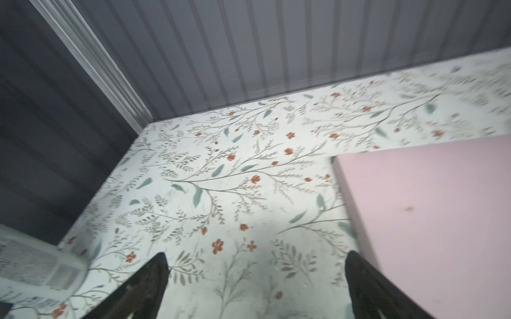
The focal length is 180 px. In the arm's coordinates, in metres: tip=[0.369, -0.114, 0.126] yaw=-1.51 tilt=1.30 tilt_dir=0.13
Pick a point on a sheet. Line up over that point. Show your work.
Sheet: pixel (219, 192)
Going straight down, the gripper lands at: (287, 308)
Error right in the picture ~ -0.086 m
Error up in the picture ~ 0.144 m
Picture right, in the arm's axes = (cos(yaw), sin(yaw)) = (cos(-1.51), sin(-1.51)) = (0.061, -0.998)
Picture up, in the arm's axes = (-sin(yaw), cos(yaw)) = (0.998, 0.061)
Move = error right * picture right + error up * picture up = -0.086 * (0.061, -0.998) + 0.144 * (0.998, 0.061) = (0.138, 0.095) m
Target = tip + move = (0.369, -0.114) + (0.138, 0.095) = (0.507, -0.019) m
Length of the move = sqrt(0.138**2 + 0.095**2) = 0.168 m
Lined up before moving (within 0.02 m)? 0.168 >= 0.02, so no
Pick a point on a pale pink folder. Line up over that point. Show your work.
Pale pink folder: pixel (428, 197)
Going straight down, the gripper lands at: (287, 308)
Error right in the picture ~ 0.171 m
Error up in the picture ~ 0.082 m
Picture right, in the arm's axes = (cos(yaw), sin(yaw)) = (cos(-1.51), sin(-1.51)) = (0.061, -0.998)
Picture up, in the arm's axes = (-sin(yaw), cos(yaw)) = (0.998, 0.061)
Move = error right * picture right + error up * picture up = 0.171 * (0.061, -0.998) + 0.082 * (0.998, 0.061) = (0.092, -0.166) m
Target = tip + move = (0.369, -0.114) + (0.092, -0.166) = (0.461, -0.280) m
Length of the move = sqrt(0.092**2 + (-0.166)**2) = 0.190 m
Lined up before moving (within 0.02 m)? 0.190 >= 0.02, so no
